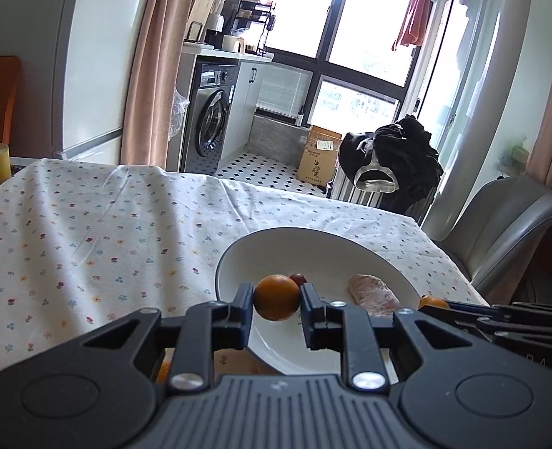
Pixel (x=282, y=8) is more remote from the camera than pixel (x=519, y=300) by 1.34 meters.
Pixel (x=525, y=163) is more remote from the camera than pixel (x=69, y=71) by 0.34 meters.
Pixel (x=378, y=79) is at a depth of 2.45 meters.
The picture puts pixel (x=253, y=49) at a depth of 2.36 meters.
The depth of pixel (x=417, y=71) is 2.21 meters.
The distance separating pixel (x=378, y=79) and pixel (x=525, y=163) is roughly 1.78 meters.
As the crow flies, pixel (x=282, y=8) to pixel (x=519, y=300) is 2.89 meters.
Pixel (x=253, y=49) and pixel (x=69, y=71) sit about 2.03 meters from each other.
